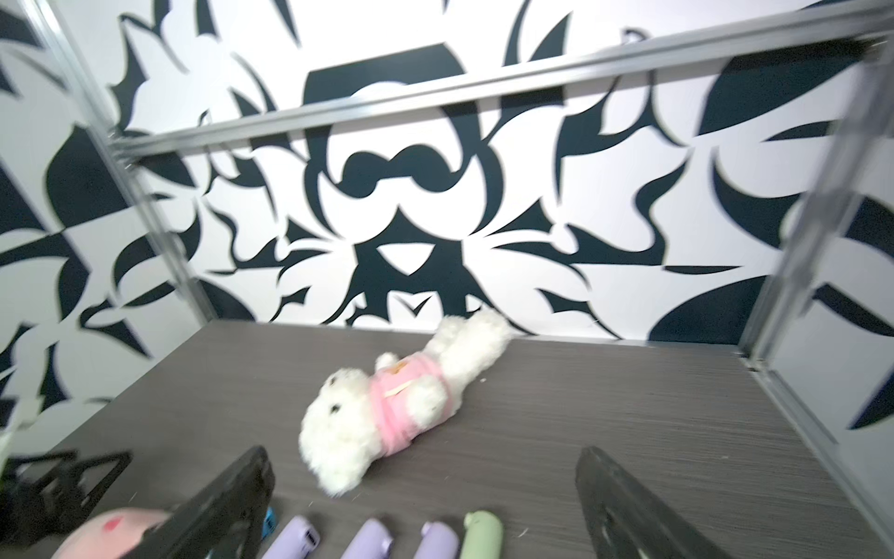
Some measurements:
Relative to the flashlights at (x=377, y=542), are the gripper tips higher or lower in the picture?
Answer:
Higher.
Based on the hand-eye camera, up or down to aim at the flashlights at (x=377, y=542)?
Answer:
Down.
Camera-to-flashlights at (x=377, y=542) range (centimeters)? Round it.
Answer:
32 centimeters.
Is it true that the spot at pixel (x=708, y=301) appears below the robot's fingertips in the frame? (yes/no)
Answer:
No.
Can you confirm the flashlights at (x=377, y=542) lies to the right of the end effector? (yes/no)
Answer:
No.
